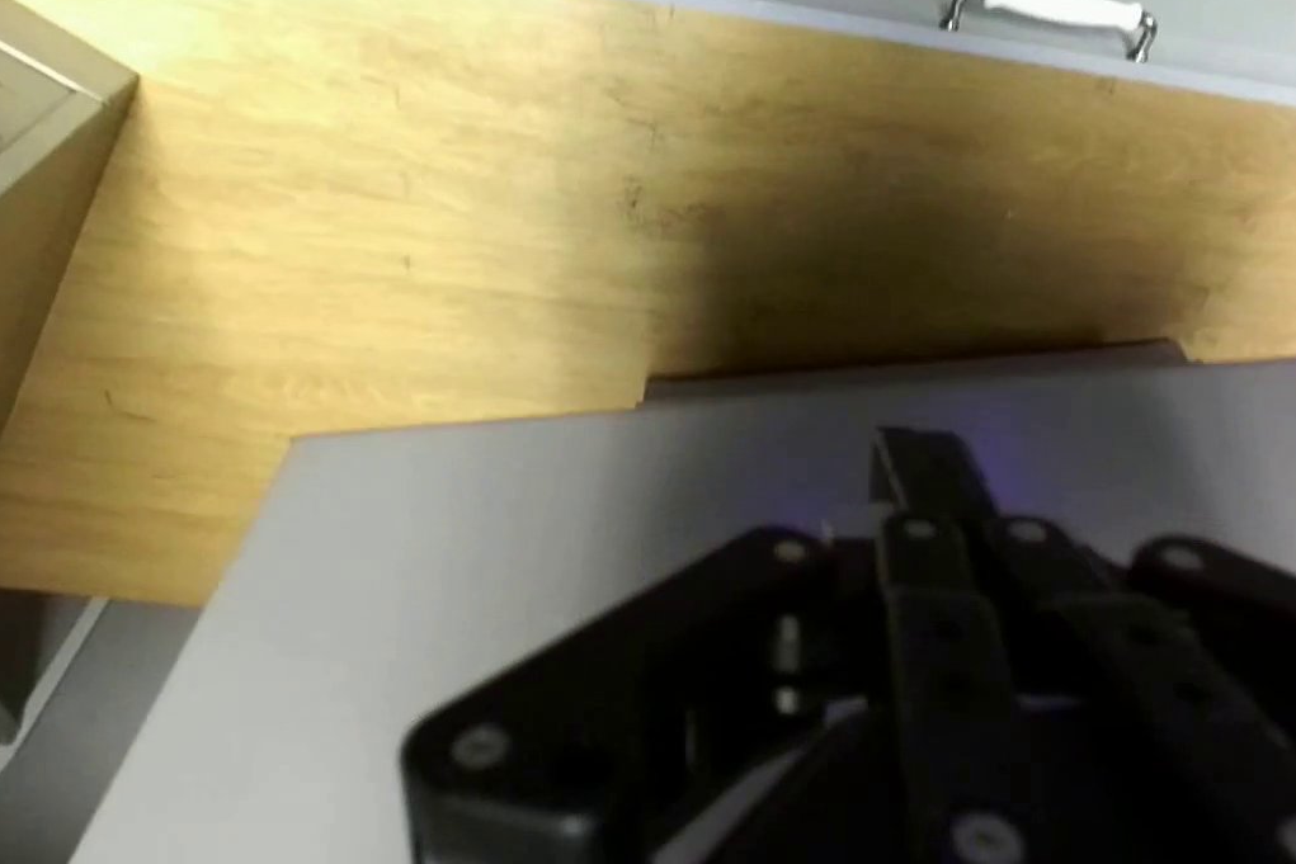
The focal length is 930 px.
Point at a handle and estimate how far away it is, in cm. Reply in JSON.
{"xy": [1063, 6], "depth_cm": 62.6}
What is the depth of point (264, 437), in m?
0.73
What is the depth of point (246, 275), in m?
0.62
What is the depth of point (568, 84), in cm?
52.6
